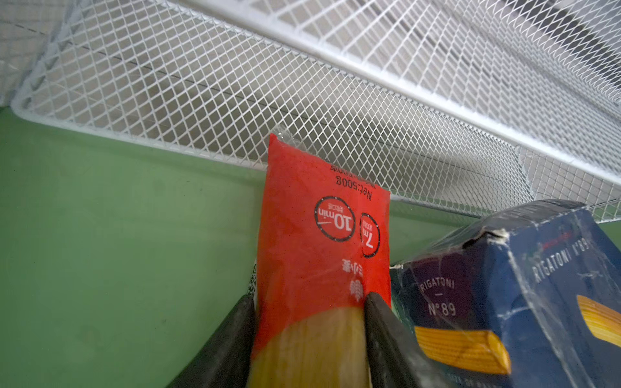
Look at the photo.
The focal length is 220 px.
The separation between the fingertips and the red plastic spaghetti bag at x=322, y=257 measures 0.026 m.
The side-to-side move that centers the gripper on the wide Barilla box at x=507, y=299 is 0.074 m right.
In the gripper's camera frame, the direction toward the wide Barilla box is up.
